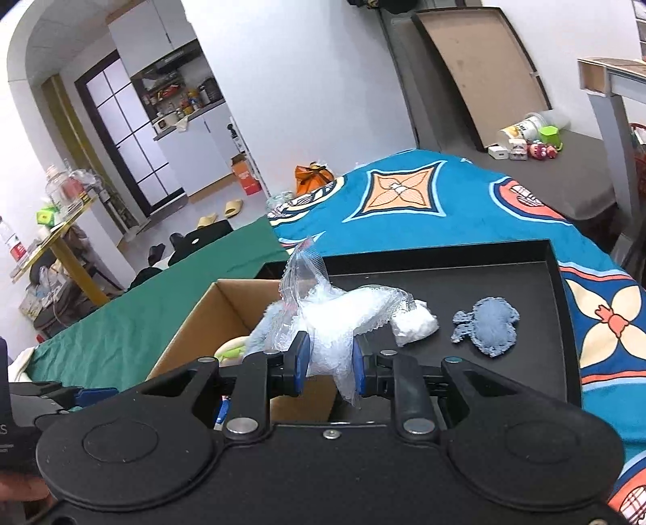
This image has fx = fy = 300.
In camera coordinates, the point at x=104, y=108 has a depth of 7 ft.
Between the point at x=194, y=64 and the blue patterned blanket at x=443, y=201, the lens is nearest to the blue patterned blanket at x=443, y=201.
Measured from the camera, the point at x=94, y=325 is 2 ft away.
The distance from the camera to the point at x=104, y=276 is 5 ft.
